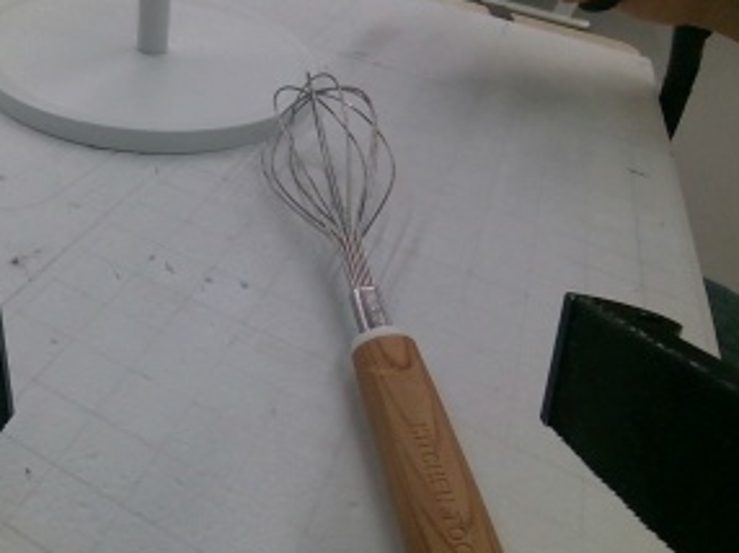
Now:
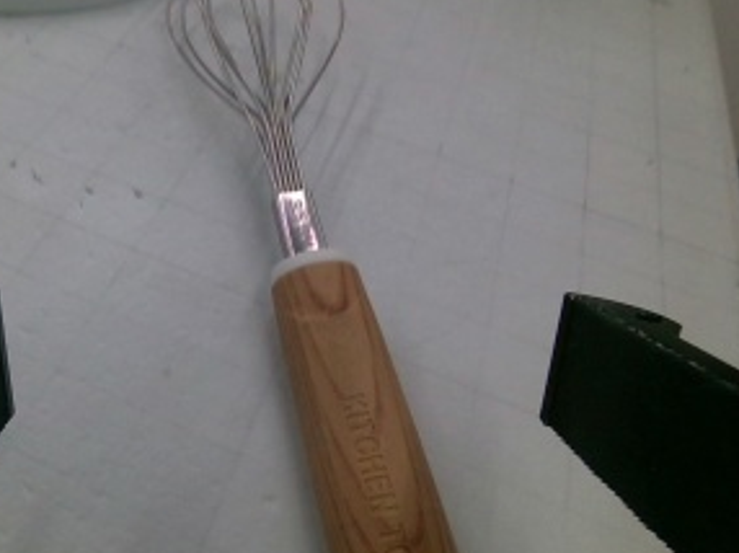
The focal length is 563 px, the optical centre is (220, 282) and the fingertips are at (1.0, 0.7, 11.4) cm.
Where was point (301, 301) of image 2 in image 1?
[376, 360]
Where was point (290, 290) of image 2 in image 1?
[368, 353]
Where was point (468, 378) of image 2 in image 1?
[500, 433]
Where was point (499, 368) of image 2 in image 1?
[524, 429]
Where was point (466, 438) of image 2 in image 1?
[501, 476]
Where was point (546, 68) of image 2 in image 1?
[551, 217]
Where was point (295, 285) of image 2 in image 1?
[372, 349]
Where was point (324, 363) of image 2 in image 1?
[396, 402]
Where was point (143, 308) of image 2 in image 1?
[253, 365]
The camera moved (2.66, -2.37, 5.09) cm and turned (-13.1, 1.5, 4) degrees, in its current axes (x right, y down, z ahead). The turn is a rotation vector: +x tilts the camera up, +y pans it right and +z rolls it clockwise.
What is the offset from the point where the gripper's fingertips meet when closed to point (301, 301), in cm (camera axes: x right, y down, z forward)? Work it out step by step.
In image 1: (376, 360)
Lens distortion: small
Corrected for the turn = (376, 360) rotated by (13.1, -1.5, -4) degrees = (360, 220)
Disparity in y = 220 − 301 = -81 px
Pixels from centre = 220 − 282 = -62 px
Depth = (focal length × move down − pixels from centre × move ahead) ÷ disparity = (563 × (-2.37) − (-62) × 5.09) ÷ (-81) = (-1334.31 − (-315.58)) ÷ (-81) = -1018.73 ÷ (-81) = 12.6 cm
Right of the camera = (x − centre x) × depth ÷ focal length = (301 − 220) × 12.6 ÷ 563 = 1.8 cm
Down from the camera = (y − centre y) × depth ÷ focal length = (301 − 282) × 12.6 ÷ 563 = 0.4 cm
From the fingertips = (right, down, depth) − fingertips = (1.8, 0.4, 12.6) − (1.0, 0.7, 11.4) = (0.8, -0.3, 1.2) cm
Between the fingers? maybe
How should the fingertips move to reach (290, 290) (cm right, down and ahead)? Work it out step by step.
In image 1: (368, 353)
Lens distortion: small
Corrected for the turn = (368, 353) rotated by (13.1, -1.5, -4) degrees = (352, 214)
Disparity in y = 214 − 290 = -76 px
Pixels from centre = 214 − 282 = -68 px
Depth = (focal length × move down − pixels from centre × move ahead) ÷ disparity = (563 × (-2.37) − (-68) × 5.09) ÷ (-76) = (-1334.31 − (-346.12)) ÷ (-76) = -988.19 ÷ (-76) = 13.0 cm
Right of the camera = (x − centre x) × depth ÷ focal length = (290 − 220) × 13.0 ÷ 563 = 1.6 cm
Down from the camera = (y − centre y) × depth ÷ focal length = (290 − 282) × 13.0 ÷ 563 = 0.2 cm
From the fingertips = (right, down, depth) − fingertips = (1.6, 0.2, 13.0) − (1.0, 0.7, 11.4) = (0.6, -0.5, 1.6) cm
Between the fingers? no
